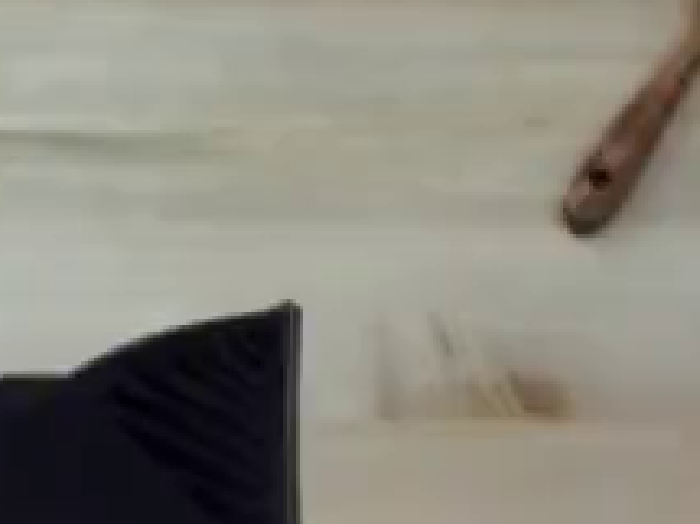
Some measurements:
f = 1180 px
**Question:** dist point x=698, y=122 to point x=382, y=206, in metres?
**Answer:** 0.156 m

**Question:** Give me the range from the camera to the spoon at x=688, y=60. In metres, please.
**Answer:** 0.549 m

**Question:** Camera-wise, point x=503, y=385 or point x=503, y=69, which is closer?
**Answer:** point x=503, y=385

**Question:** Find the real distance, not the image one, between the spoon at x=688, y=60 and point x=151, y=79. In metres, please.
**Answer:** 0.246 m

